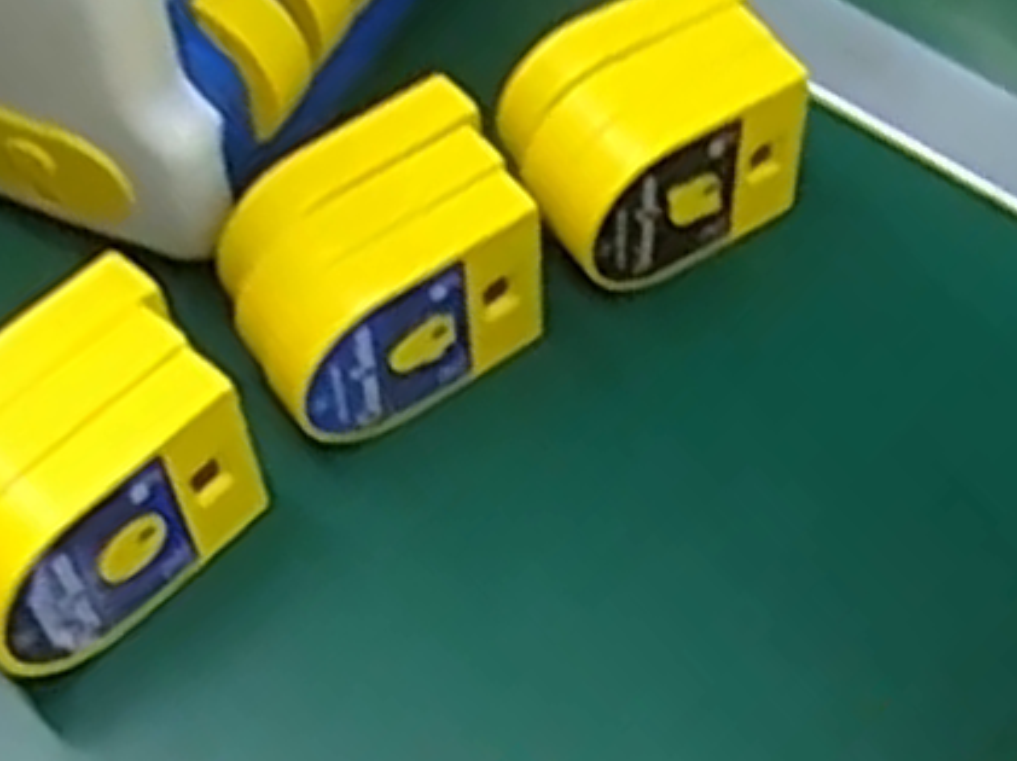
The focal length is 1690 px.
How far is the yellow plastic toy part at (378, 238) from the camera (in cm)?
43.9
